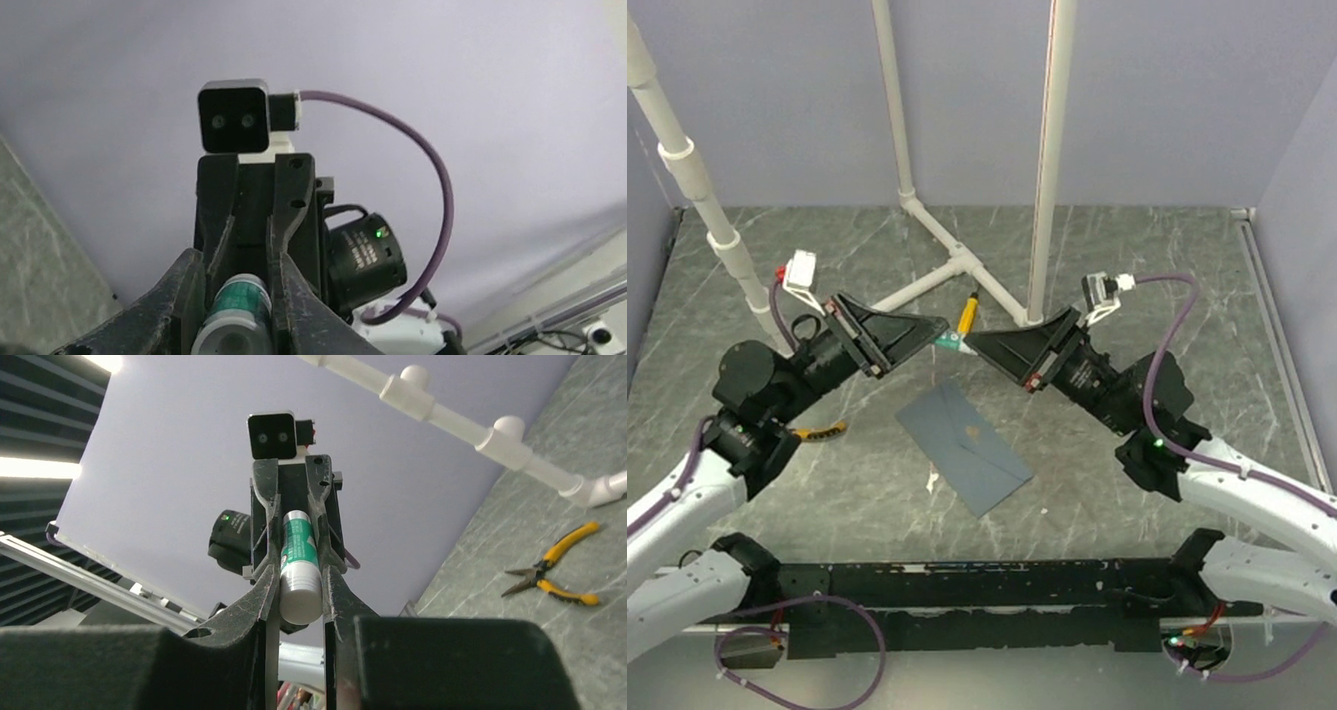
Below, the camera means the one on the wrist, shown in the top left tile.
- Looking at this photo, would you say pixel (525, 263) is nearer to the camera than the glue stick at (233, 339)?
- No.
- Distance of pixel (390, 341) from the lens, in inches?
- 19.1 inches.
- quick check: pixel (402, 318) or pixel (505, 13) closer to cam?
- Pixel (402, 318).
- From the camera, how far is pixel (155, 47), in inches?
- 28.9 inches.
- I'd like the distance from the camera to pixel (603, 164). In inches, please.
- 34.7 inches.
